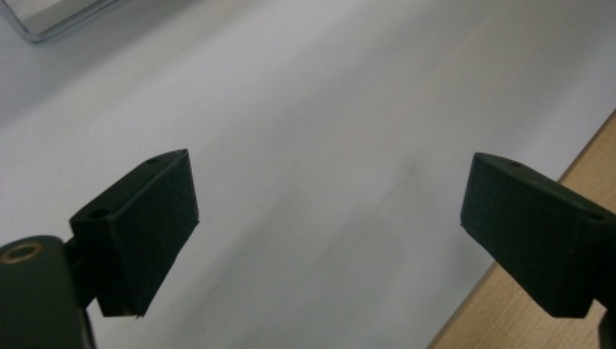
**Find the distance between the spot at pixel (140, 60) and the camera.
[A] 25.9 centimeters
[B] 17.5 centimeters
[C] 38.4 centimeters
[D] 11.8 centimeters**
B

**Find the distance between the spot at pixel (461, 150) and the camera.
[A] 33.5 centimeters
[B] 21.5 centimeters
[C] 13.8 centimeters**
C

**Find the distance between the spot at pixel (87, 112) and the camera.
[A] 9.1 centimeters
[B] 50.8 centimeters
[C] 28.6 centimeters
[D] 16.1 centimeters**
D

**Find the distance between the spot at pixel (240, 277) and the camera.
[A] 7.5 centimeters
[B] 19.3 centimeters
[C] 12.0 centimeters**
C

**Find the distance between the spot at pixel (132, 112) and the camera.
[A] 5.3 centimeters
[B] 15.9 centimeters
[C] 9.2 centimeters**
B

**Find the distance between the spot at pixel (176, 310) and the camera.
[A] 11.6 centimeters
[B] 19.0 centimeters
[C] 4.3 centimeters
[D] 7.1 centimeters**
A

